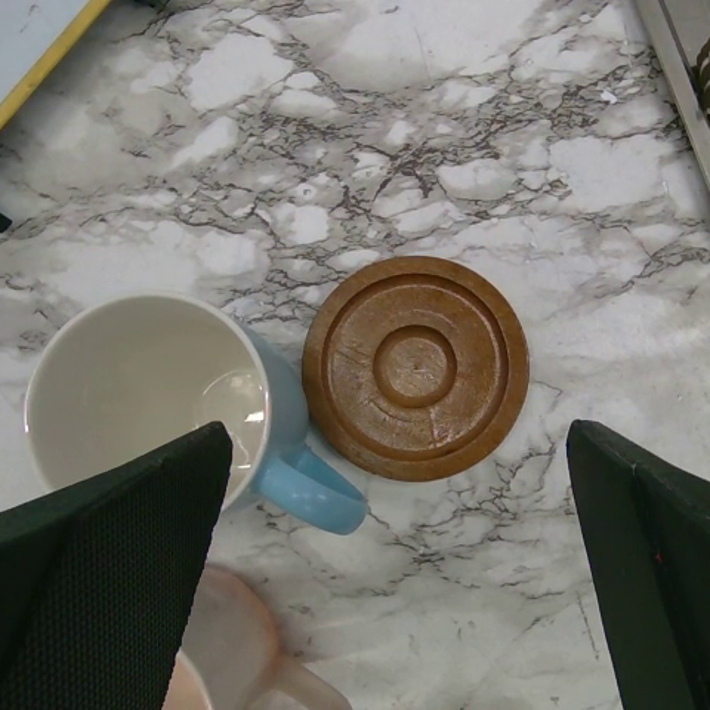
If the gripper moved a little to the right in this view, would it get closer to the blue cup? No.
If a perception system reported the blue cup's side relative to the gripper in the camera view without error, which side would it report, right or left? Left.
